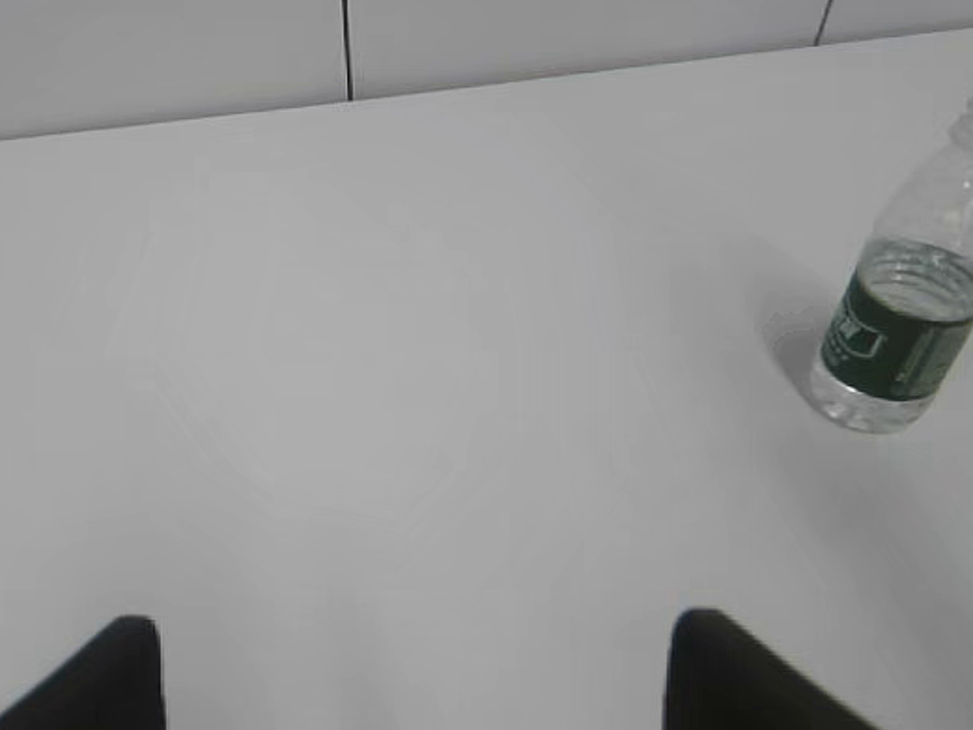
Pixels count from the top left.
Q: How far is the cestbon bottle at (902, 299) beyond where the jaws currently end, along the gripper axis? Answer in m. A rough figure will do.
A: 0.31
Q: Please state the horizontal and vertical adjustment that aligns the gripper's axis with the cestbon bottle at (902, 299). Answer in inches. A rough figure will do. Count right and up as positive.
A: (9, -1)
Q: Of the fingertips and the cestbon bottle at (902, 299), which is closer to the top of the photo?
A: the cestbon bottle at (902, 299)
